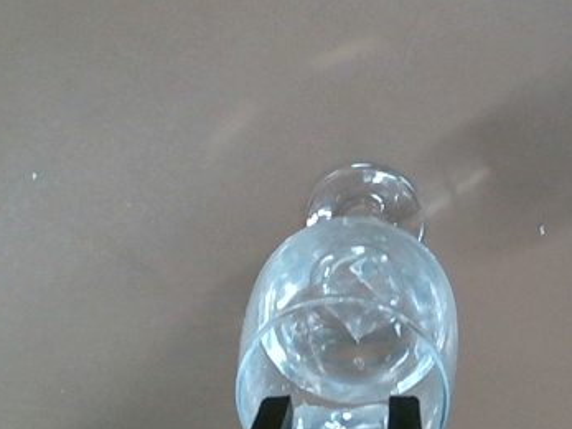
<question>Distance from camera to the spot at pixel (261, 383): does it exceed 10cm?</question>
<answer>Yes.</answer>
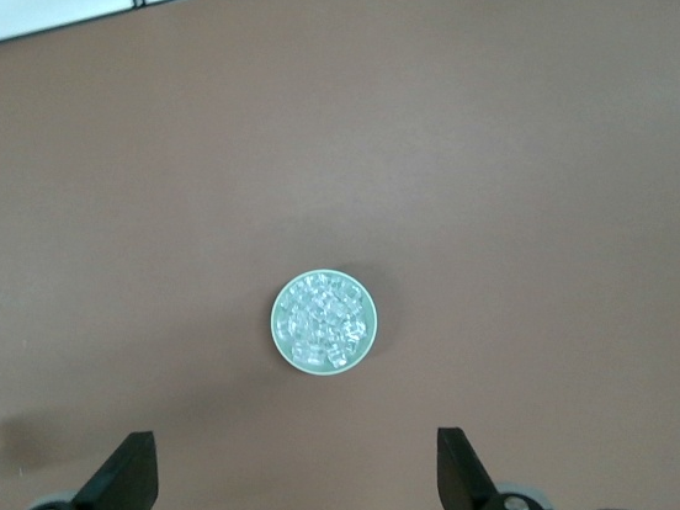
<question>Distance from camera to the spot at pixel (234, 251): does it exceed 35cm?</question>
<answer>Yes.</answer>
